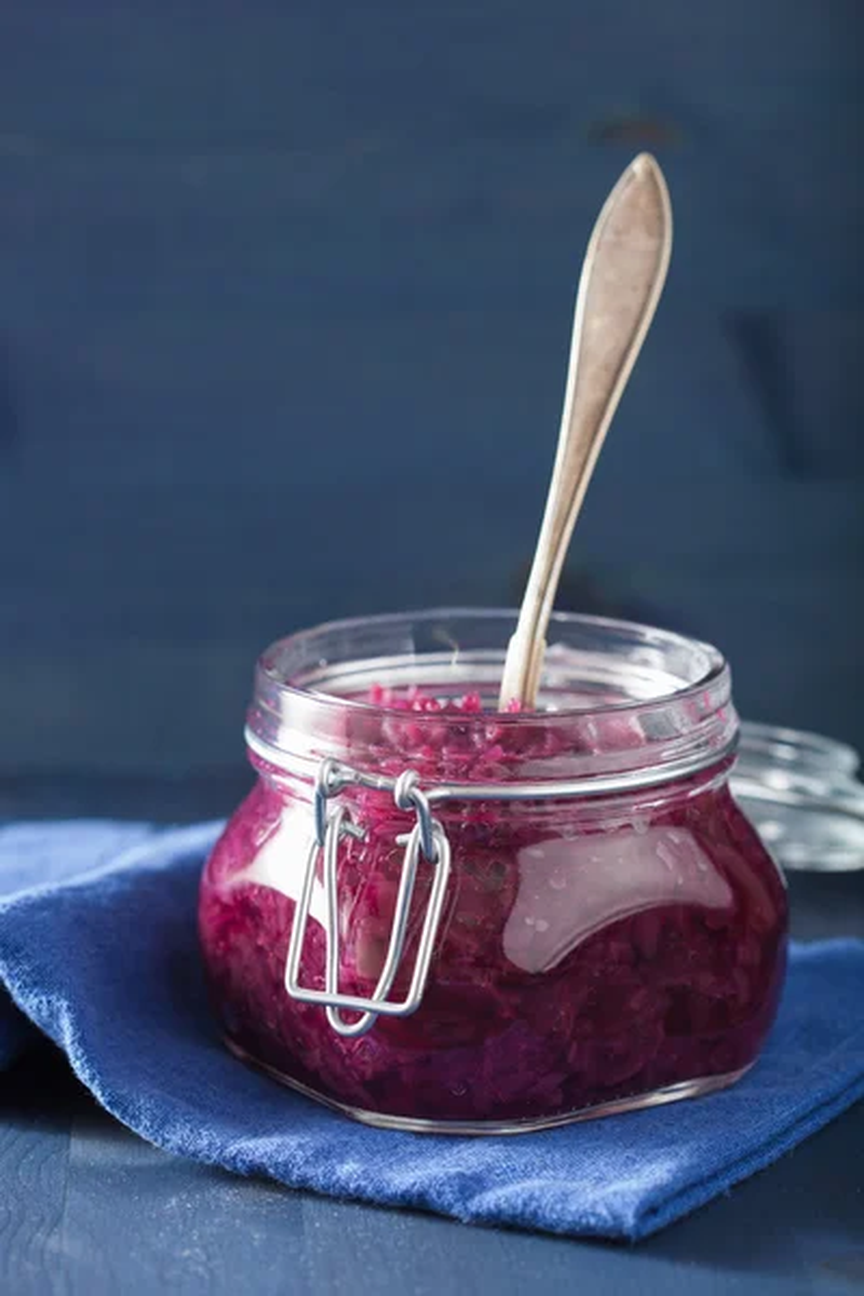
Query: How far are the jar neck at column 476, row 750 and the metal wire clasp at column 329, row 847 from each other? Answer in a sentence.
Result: Taking depth into account, the jar neck at column 476, row 750 and the metal wire clasp at column 329, row 847 are 0.033 m apart.
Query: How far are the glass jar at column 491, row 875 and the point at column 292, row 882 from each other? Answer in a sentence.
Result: Taking depth into account, the glass jar at column 491, row 875 and the point at column 292, row 882 are 0.043 m apart.
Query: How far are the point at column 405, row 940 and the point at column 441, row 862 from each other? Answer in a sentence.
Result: Taking depth into account, the point at column 405, row 940 and the point at column 441, row 862 are 0.016 m apart.
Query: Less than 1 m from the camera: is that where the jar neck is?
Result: Yes
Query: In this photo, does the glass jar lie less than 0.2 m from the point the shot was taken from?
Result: No
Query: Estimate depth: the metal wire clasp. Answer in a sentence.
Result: In this image, the depth of the metal wire clasp is roughly 0.550 m.
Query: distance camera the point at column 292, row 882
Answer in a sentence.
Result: The distance between the lens and the point at column 292, row 882 is 0.567 m.
